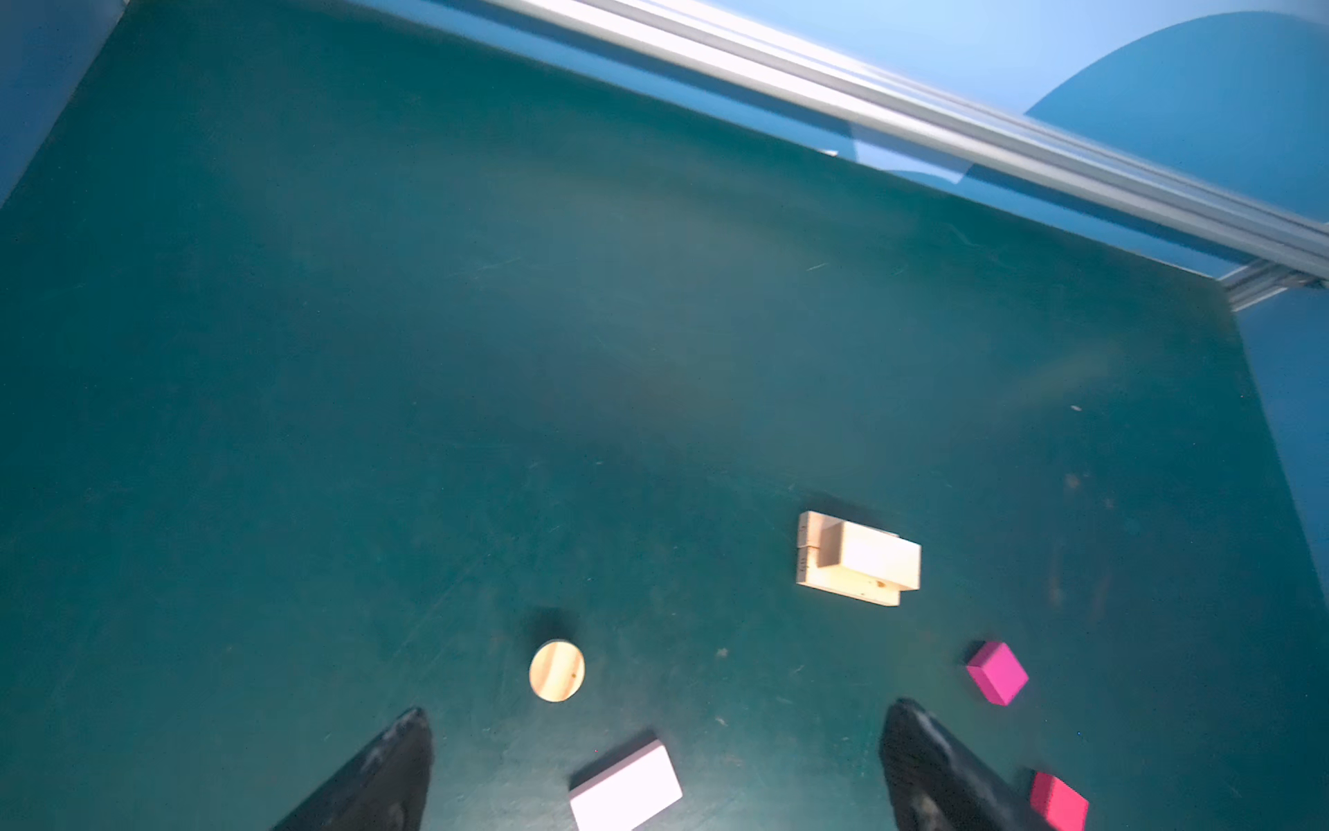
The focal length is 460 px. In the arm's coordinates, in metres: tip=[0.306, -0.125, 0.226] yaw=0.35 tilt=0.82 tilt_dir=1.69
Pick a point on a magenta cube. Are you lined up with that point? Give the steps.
Magenta cube: at (999, 673)
Spot straight below the gripper: (575, 664)
Offset right in the picture ~ 0.310 m
Offset up in the picture ~ -0.014 m
Picture right, in the arm's axes = (cos(yaw), sin(yaw)) = (cos(0.35), sin(0.35)) = (0.939, 0.343)
Picture up, in the arm's axes = (-sin(yaw), cos(yaw)) = (-0.343, 0.939)
Move = offset right * picture right + offset up * picture up = 0.310 * (0.939, 0.343) + (-0.014) * (-0.343, 0.939) = (0.296, 0.093) m
New position = tip + move = (0.306, -0.125) + (0.296, 0.093) = (0.602, -0.032) m
Length of the move = sqrt(0.296**2 + 0.093**2) = 0.310 m
Lined up (within 0.02 m)? 0.310 >= 0.02, so no
